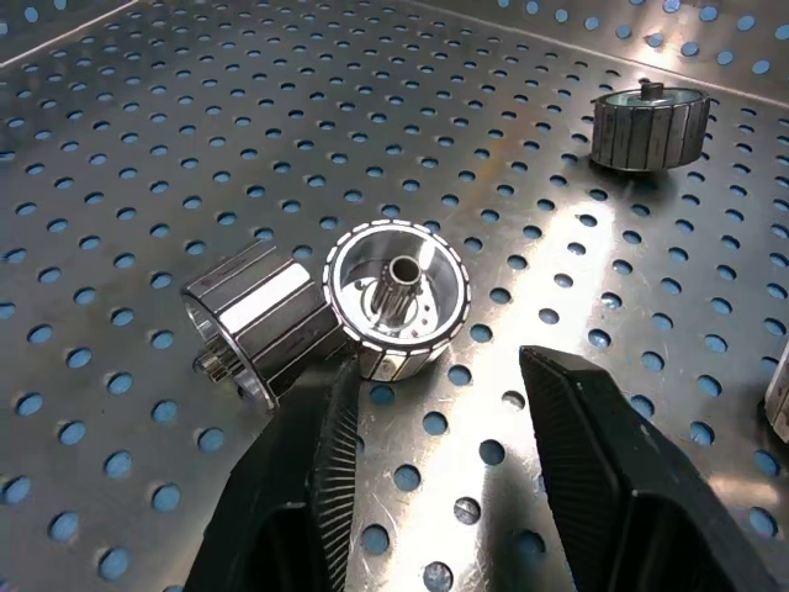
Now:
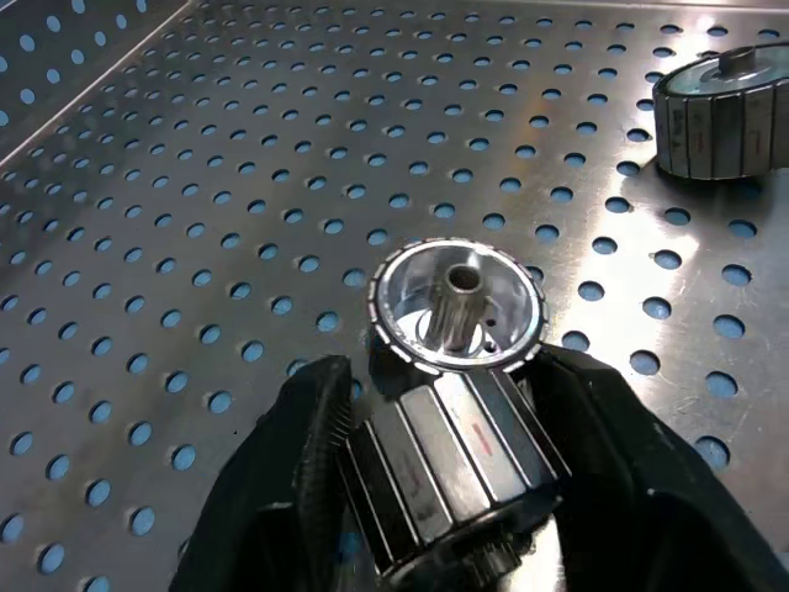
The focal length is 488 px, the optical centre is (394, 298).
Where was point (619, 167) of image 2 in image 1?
[562, 157]
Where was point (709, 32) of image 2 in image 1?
[638, 81]
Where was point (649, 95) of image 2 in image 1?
[591, 113]
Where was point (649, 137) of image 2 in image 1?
[587, 141]
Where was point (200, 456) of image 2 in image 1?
hidden
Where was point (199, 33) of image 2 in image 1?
out of view
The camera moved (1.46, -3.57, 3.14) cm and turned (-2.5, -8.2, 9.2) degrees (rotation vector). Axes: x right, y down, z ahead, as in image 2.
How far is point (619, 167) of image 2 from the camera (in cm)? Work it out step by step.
Match in image 1: (562, 157)
Lens distortion: small
Corrected for the turn = (562, 157) rotated by (2.5, 8.2, -9.2) degrees = (619, 91)
Disparity in y = 91 − 167 = -76 px
Pixels from centre = 91 − 298 = -207 px
Depth = (focal length × move down − pixels from centre × move ahead) ÷ disparity = (488 × (-3.57) − (-207) × 3.14) ÷ (-76) = (-1742.16 − (-649.98)) ÷ (-76) = -1092.18 ÷ (-76) = 14.4 cm
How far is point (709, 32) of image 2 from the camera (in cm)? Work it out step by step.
Match in image 1: (638, 81)
Lens distortion: small
Corrected for the turn = (638, 81) rotated by (2.5, 8.2, -9.2) degrees = (694, -11)
Disparity in y = -11 − 32 = -43 px
Pixels from centre = -11 − 298 = -309 px
Depth = (focal length × move down − pixels from centre × move ahead) ÷ disparity = (488 × (-3.57) − (-309) × 3.14) ÷ (-43) = (-1742.16 − (-970.26)) ÷ (-43) = -771.9 ÷ (-43) = 18.0 cm
